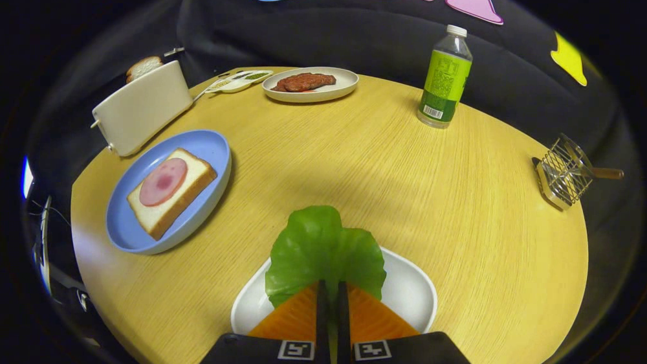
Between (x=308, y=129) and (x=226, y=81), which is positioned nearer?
(x=308, y=129)

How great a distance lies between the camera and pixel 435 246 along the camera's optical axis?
0.184 m

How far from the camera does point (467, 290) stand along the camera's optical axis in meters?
0.145

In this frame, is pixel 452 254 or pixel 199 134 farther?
pixel 199 134

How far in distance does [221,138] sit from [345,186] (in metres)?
0.183

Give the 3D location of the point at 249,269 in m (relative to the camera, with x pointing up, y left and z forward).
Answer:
(-0.094, 0.073, 0.180)

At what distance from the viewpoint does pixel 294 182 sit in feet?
0.829

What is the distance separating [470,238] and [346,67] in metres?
0.614

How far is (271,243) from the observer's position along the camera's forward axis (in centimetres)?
19.9

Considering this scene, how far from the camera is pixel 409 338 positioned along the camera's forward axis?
5.8 cm

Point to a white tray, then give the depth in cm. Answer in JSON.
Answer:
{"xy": [414, 288], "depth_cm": 14.6}

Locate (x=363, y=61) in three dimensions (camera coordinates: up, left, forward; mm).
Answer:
(410, -109, 518)

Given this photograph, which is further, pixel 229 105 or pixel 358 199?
pixel 229 105

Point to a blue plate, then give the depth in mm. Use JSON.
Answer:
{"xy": [211, 149], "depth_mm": 283}

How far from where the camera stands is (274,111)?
0.387 meters

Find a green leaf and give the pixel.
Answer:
[323,249]

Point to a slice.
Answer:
(144,67)

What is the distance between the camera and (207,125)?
378 millimetres

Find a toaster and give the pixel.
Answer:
(142,107)

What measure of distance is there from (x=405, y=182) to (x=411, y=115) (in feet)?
0.635

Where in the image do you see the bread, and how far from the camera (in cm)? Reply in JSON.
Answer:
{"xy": [185, 197], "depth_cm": 21.1}

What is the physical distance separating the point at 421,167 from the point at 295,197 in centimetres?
16.9

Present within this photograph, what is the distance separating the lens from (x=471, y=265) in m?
0.162
